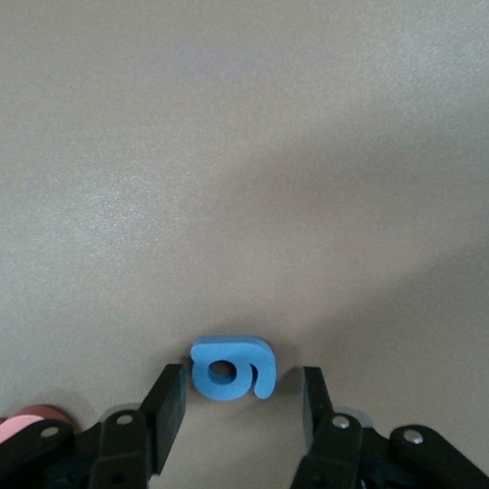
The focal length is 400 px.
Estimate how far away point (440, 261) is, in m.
0.15
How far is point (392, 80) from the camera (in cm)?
14.4
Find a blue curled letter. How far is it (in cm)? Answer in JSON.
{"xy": [247, 351], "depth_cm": 15.1}
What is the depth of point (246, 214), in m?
0.15
